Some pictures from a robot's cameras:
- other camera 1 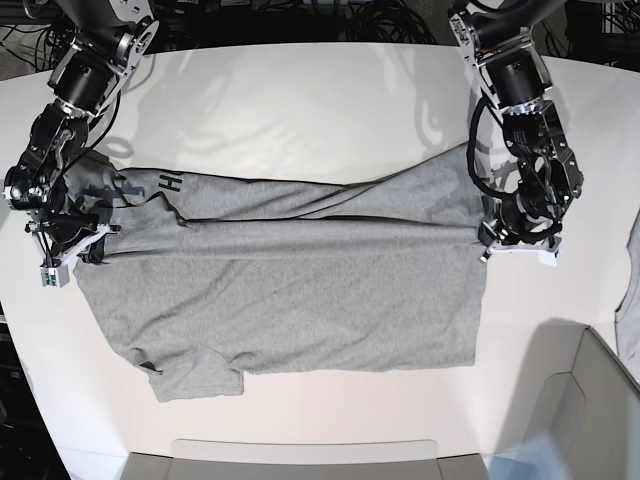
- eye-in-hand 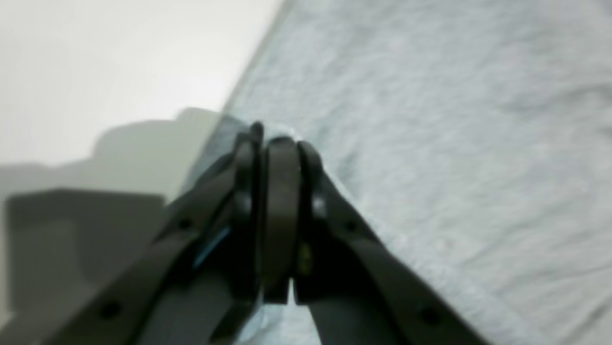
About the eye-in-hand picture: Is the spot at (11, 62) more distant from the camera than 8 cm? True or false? true
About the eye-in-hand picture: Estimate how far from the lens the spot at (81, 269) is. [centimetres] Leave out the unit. 14.0
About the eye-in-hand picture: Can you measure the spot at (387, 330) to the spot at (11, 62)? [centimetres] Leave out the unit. 14.1
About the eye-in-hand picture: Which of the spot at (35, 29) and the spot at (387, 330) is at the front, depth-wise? spot at (387, 330)
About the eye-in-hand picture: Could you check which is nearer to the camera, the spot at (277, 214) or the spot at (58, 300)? spot at (277, 214)
